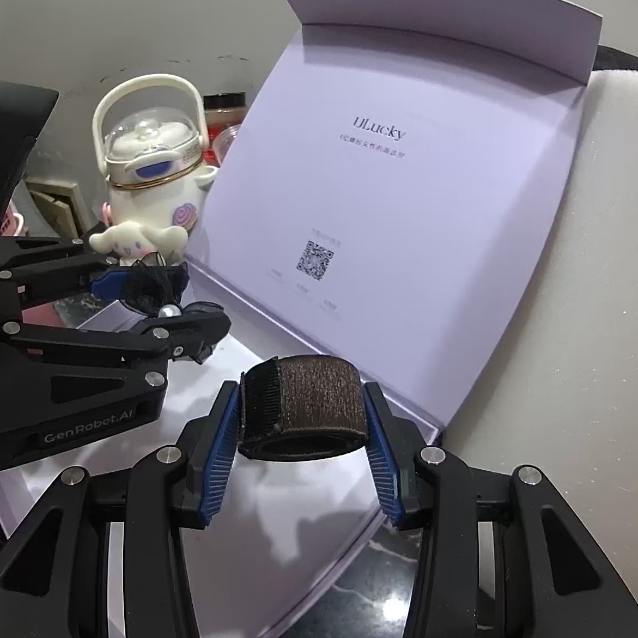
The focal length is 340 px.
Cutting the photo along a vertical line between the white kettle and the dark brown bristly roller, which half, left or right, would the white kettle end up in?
left

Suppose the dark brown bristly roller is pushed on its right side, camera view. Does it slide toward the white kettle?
yes

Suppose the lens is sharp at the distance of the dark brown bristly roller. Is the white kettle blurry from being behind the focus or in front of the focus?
behind the focus

